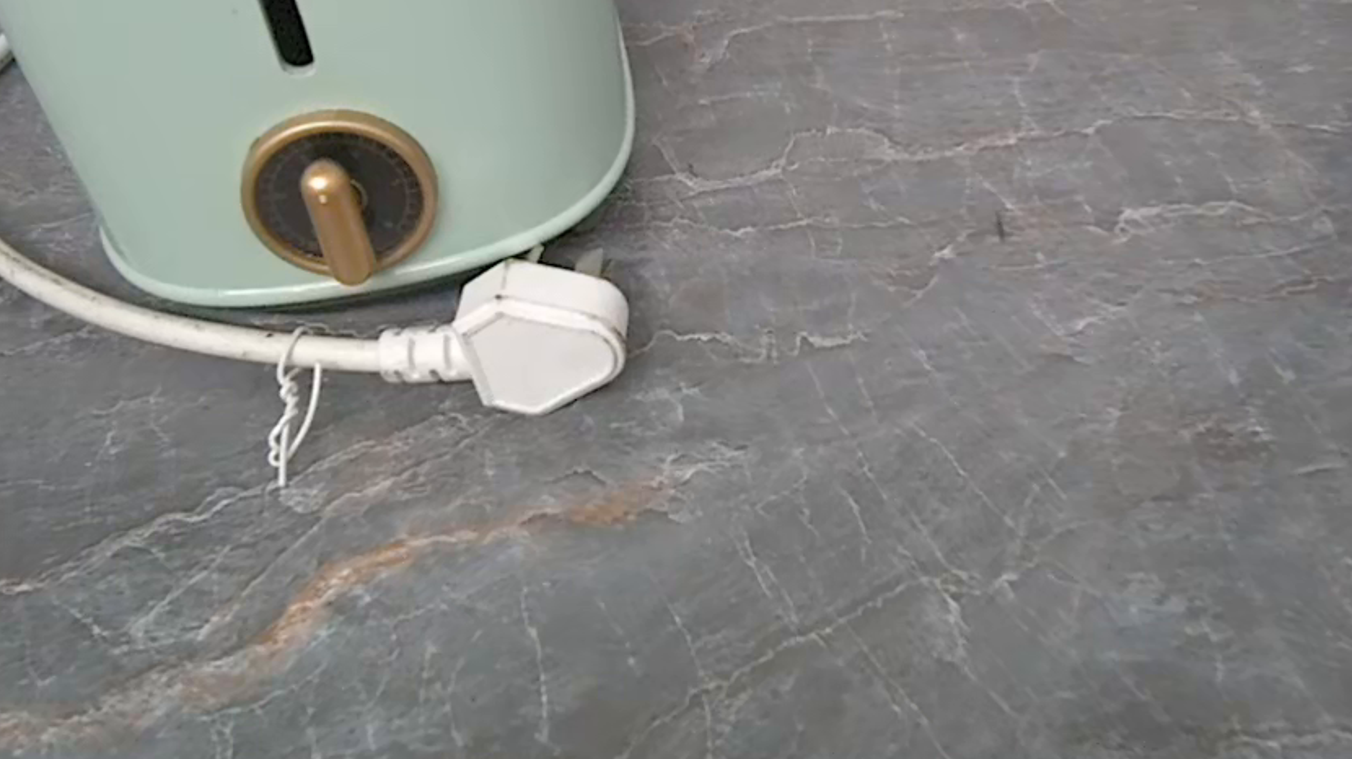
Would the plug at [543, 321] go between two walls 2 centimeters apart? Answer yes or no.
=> No.
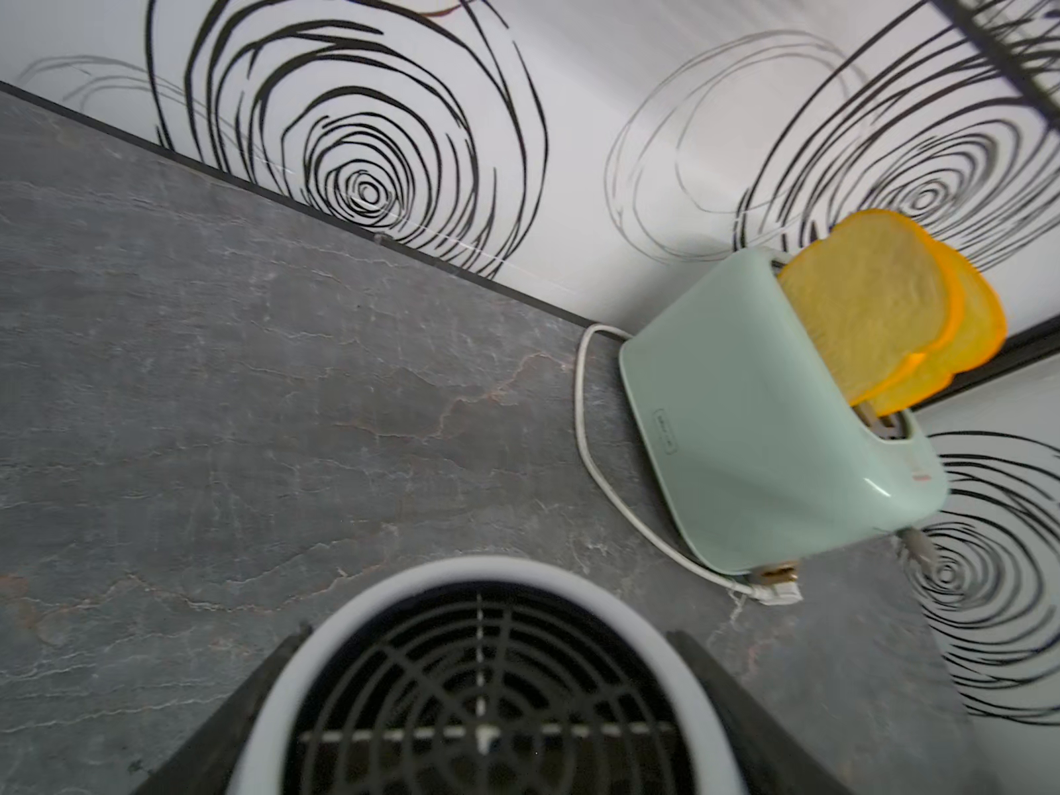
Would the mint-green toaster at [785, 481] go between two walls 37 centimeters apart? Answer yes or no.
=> Yes.
